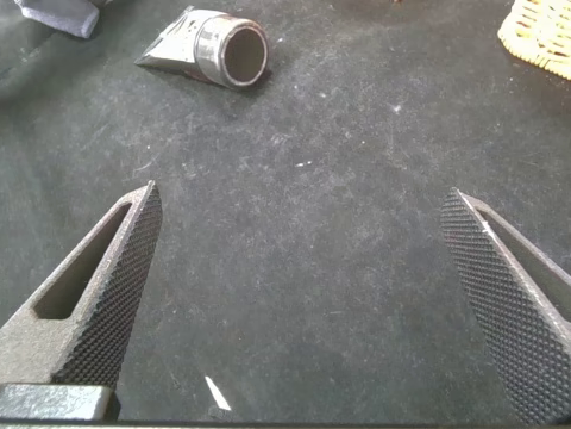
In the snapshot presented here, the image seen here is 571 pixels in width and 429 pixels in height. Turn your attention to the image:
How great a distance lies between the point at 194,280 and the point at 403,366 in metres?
0.131

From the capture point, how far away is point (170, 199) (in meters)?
0.275

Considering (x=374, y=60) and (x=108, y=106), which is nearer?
(x=374, y=60)

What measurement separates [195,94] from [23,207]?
0.171 meters

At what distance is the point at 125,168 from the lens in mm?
300

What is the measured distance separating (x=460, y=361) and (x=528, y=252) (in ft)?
0.361

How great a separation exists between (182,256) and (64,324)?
0.169 m

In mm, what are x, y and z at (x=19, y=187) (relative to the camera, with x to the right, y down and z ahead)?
(-229, -23, 322)

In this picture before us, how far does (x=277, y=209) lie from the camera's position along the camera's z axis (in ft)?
0.810

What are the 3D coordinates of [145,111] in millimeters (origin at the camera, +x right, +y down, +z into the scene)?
(-118, -86, 321)

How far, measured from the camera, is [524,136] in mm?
225

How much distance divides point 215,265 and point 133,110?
0.170 m

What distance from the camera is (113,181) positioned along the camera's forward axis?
0.974 ft

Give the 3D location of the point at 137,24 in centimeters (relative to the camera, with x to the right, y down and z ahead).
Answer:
(-14.7, -18.9, 37.9)

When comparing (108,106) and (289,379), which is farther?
(108,106)

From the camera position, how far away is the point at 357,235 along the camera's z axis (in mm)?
226

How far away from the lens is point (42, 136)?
343mm

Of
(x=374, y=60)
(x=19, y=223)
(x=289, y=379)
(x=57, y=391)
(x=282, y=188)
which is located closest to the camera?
(x=57, y=391)

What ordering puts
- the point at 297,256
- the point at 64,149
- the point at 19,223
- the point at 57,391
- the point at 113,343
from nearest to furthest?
1. the point at 57,391
2. the point at 113,343
3. the point at 297,256
4. the point at 19,223
5. the point at 64,149

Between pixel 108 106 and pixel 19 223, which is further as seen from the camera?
pixel 108 106

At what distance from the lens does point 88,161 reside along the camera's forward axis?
0.314m

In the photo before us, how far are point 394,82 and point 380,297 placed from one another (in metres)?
0.146

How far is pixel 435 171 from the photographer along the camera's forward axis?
230mm
